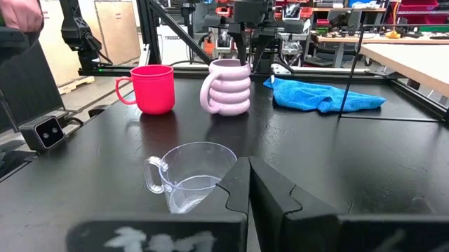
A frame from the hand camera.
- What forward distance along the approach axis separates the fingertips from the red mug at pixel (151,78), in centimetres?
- 35.2 cm along the approach axis.
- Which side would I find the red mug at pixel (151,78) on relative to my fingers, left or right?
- Confirmed: left.
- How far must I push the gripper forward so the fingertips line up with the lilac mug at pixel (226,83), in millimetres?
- It's 348 mm.
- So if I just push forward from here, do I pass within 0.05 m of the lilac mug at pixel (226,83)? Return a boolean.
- true
